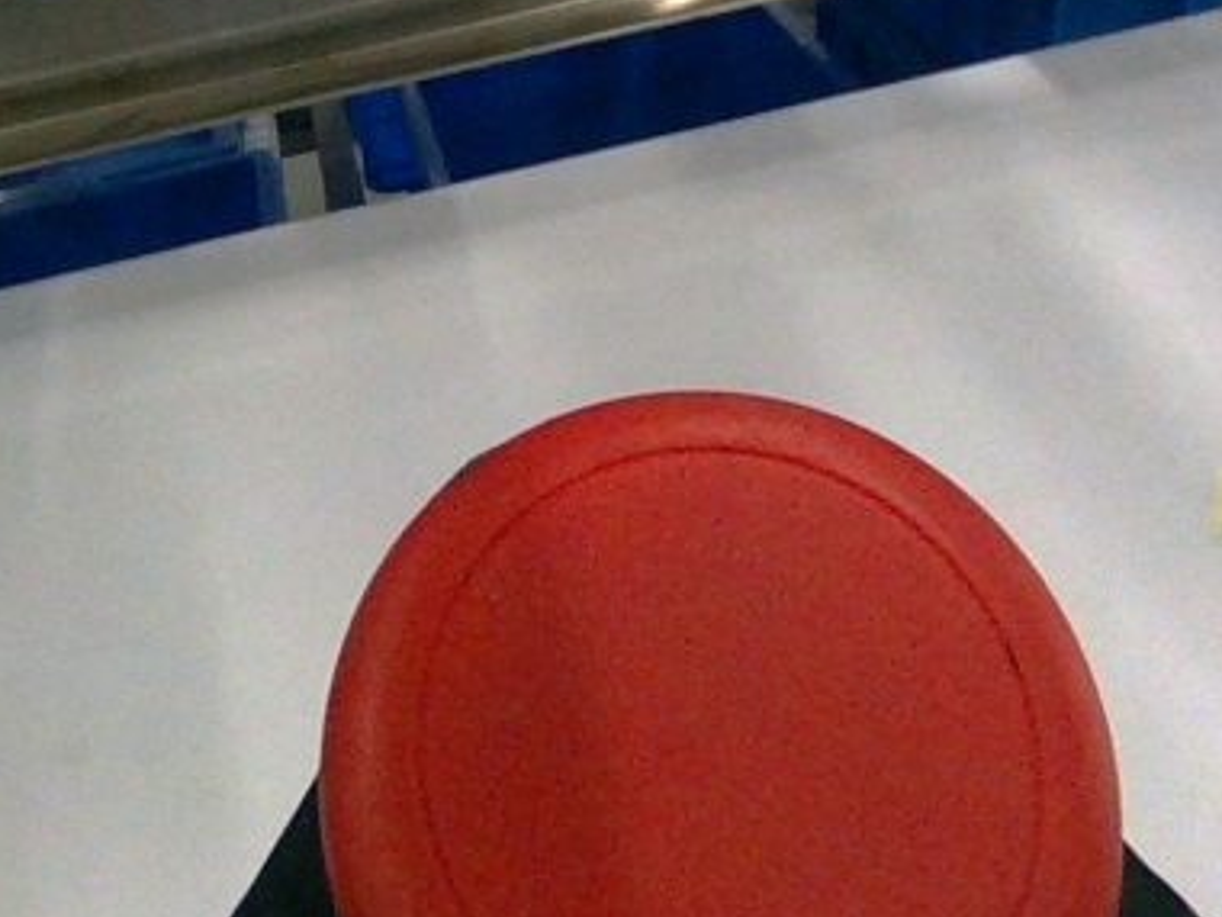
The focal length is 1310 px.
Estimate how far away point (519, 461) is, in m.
0.07
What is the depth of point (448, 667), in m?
0.06
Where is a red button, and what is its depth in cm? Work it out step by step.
Pixel: (728, 777)
Endpoints: (323, 738), (1107, 738)
Apparent span = 1107 - 323 = 784 px
Actual span ≈ 3.8 cm
Distance = focal length × actual span / apparent span = 1310 × 3.8 / 784 = 6.3 cm
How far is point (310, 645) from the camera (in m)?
0.39
